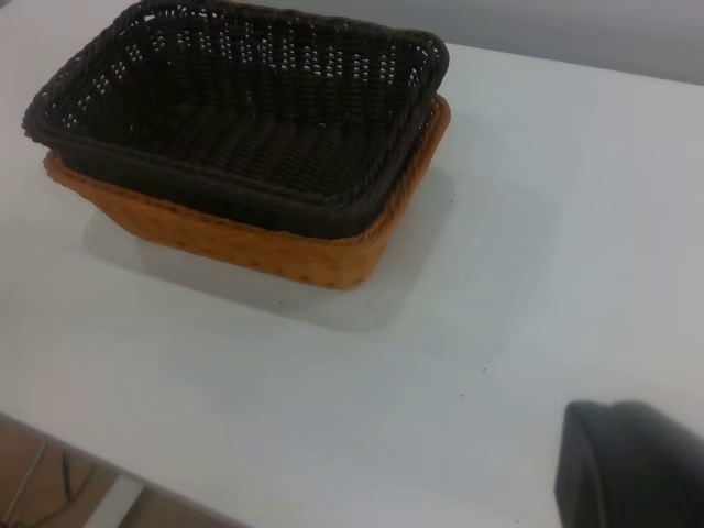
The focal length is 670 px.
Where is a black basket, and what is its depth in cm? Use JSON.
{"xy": [253, 111], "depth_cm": 66.0}
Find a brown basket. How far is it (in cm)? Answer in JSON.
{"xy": [264, 248], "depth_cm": 49.6}
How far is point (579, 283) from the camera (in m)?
0.533
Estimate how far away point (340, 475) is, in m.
0.442
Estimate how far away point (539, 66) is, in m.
0.733
